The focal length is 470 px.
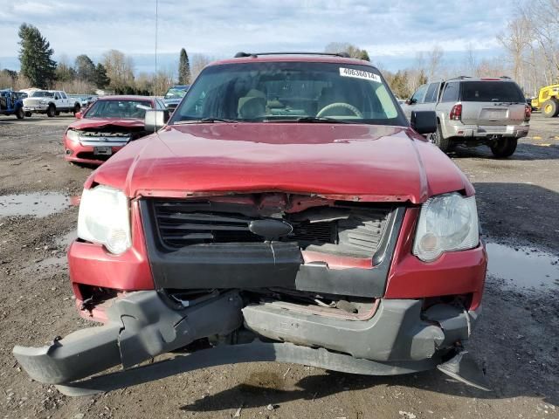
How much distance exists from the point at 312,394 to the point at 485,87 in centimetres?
1071

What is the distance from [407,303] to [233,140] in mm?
1249

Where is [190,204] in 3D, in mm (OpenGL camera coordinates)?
(-391, 21, -2068)

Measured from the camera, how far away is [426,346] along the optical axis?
1963mm

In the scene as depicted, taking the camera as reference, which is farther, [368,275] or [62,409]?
[62,409]

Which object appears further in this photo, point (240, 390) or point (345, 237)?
point (240, 390)

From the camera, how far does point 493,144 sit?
479 inches

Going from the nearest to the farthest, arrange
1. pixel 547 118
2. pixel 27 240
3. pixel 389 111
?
pixel 389 111 < pixel 27 240 < pixel 547 118

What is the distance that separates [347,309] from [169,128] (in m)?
1.80

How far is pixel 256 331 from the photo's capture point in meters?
2.12

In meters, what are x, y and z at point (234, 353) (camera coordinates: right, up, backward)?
(-0.21, -0.66, -2.15)

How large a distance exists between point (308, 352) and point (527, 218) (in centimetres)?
504

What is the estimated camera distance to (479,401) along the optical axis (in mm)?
2496

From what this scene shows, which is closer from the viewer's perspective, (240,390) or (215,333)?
(215,333)

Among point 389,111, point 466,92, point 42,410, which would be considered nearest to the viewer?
point 42,410

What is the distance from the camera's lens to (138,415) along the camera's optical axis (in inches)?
93.1

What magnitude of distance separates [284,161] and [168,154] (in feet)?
1.93

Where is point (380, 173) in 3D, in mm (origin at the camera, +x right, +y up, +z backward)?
(437, 157, -2035)

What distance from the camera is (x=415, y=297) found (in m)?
1.98

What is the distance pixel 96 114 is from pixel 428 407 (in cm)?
967

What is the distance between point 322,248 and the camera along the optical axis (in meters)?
2.08

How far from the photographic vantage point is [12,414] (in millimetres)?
2336

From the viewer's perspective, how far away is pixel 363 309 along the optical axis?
6.67 ft
